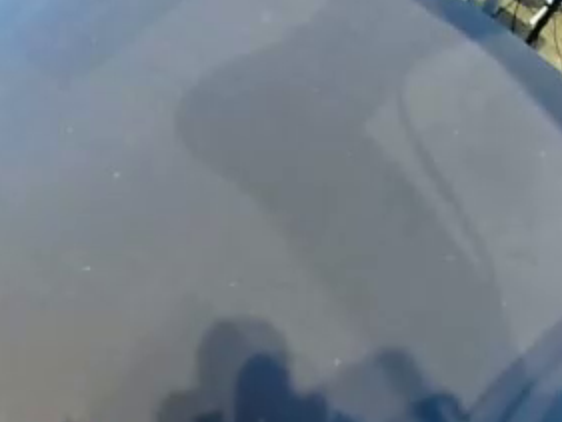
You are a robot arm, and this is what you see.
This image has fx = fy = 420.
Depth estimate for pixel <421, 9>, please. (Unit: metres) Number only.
0.462
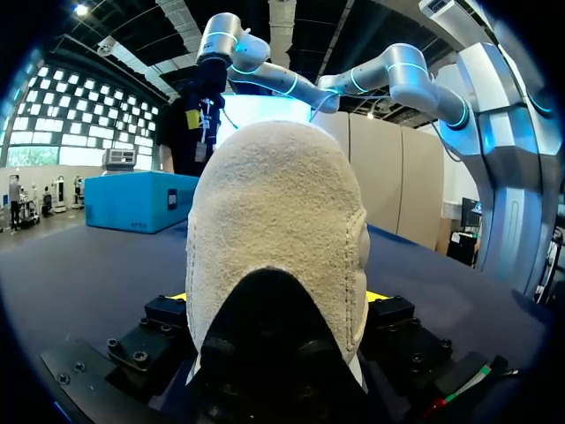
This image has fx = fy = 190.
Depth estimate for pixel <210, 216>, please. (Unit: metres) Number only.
0.064
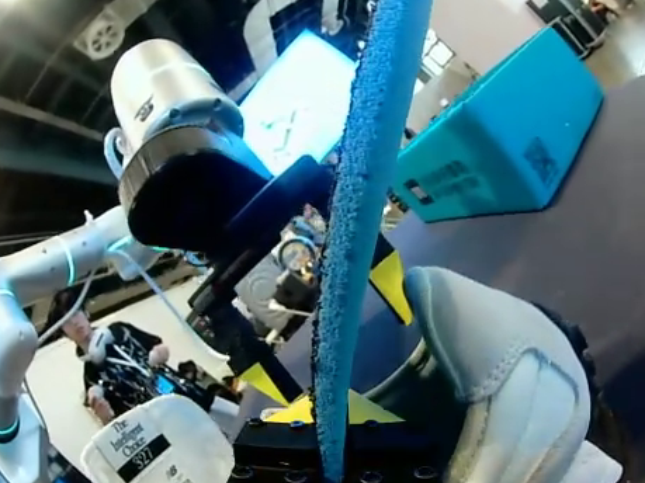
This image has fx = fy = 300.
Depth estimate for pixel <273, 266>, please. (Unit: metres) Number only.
3.191
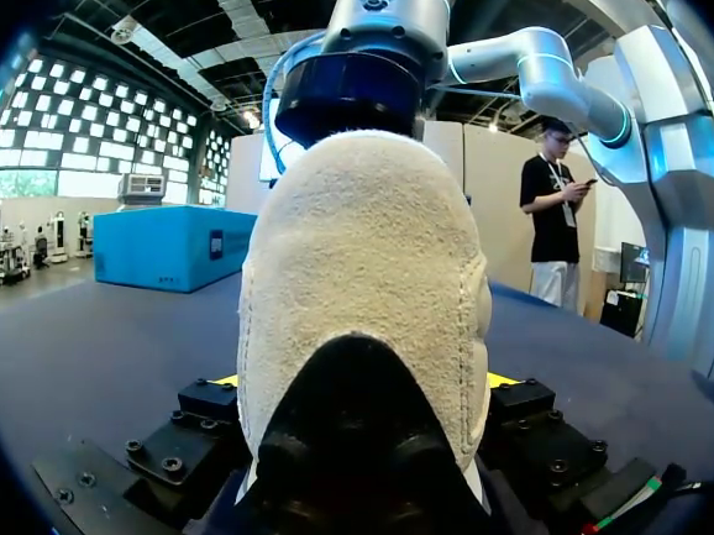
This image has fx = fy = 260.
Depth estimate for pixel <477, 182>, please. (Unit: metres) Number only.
2.012
